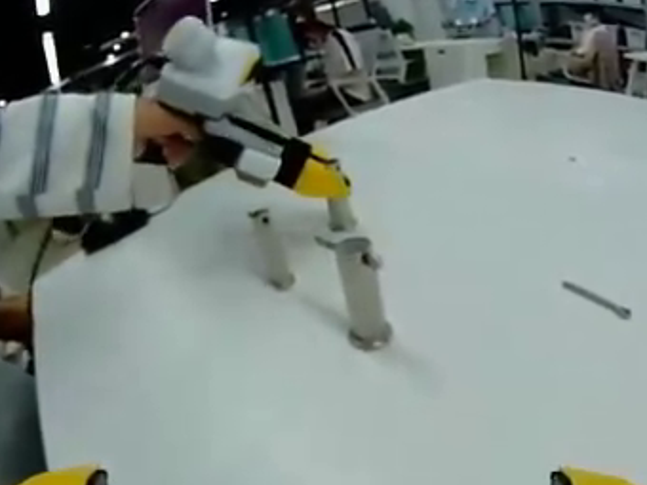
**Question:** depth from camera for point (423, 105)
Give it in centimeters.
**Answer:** 81.0 centimeters

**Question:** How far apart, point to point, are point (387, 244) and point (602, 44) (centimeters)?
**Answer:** 431.5 centimeters

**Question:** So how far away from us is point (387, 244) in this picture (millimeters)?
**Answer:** 335 millimeters

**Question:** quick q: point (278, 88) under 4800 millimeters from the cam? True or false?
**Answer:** true

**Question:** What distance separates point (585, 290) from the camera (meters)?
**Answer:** 0.228 meters

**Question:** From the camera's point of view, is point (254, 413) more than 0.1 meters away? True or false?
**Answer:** true

